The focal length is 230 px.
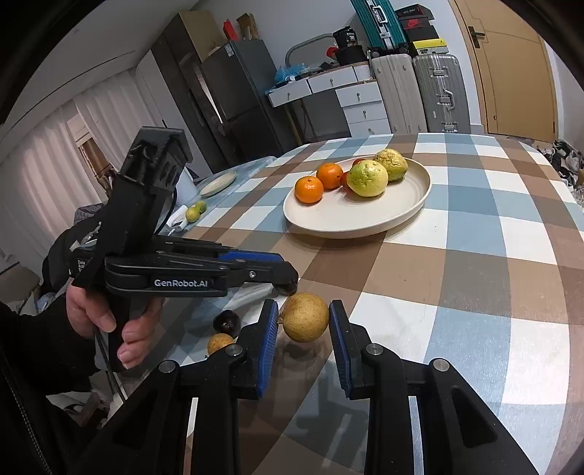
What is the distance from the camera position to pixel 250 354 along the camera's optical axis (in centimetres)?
7.9

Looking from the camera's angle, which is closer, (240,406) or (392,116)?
(240,406)

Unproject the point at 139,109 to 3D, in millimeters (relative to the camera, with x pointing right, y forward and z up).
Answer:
(-2528, 2235, 2222)

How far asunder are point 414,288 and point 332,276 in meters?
0.078

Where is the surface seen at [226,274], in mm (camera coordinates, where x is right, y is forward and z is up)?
(-52, 147, -15)

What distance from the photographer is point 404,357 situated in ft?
0.426

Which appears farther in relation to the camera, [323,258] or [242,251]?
[323,258]

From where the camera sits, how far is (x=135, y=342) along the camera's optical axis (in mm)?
140

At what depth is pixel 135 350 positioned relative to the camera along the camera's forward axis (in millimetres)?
137

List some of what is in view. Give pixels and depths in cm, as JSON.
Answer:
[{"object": "round tan fruit", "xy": [305, 317], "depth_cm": 11.2}, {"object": "small plate", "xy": [218, 183], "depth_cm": 96.3}]

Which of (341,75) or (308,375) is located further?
(341,75)

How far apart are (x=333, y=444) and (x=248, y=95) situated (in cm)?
233.5

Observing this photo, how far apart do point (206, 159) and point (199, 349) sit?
3.157m

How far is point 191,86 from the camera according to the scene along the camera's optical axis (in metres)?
1.884

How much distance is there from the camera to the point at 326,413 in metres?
0.120

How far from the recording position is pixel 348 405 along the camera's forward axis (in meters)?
0.120

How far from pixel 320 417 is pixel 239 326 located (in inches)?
4.35

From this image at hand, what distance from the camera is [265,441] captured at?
113 mm
